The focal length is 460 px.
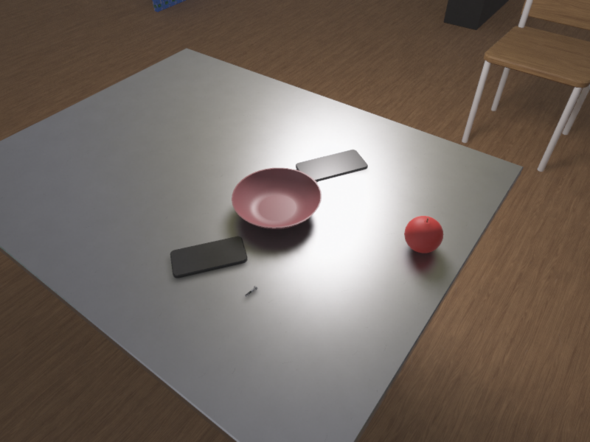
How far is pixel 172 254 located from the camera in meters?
0.880

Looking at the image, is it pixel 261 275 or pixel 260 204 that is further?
pixel 260 204

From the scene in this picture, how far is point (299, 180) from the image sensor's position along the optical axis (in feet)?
3.299

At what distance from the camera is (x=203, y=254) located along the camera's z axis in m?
0.879

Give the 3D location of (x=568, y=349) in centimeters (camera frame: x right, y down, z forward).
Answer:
(89.9, 42.3, 150.6)

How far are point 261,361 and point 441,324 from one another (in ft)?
3.370

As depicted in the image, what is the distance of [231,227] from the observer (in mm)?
941

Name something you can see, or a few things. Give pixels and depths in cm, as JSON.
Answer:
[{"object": "phone", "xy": [208, 256], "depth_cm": 87.5}, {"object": "bowl", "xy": [276, 197], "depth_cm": 99.7}]

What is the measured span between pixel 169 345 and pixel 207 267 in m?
0.164

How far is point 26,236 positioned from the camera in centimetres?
93.1

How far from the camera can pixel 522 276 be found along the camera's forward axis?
5.646 ft

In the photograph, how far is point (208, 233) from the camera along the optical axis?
0.930 m

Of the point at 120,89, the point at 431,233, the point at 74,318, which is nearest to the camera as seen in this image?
the point at 431,233

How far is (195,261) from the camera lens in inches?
34.10

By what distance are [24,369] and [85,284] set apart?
889 millimetres

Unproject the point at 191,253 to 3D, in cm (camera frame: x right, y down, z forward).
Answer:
(-20.0, 6.2, 88.2)

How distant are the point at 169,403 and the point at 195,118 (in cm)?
85.8

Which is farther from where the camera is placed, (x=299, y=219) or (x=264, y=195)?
(x=264, y=195)
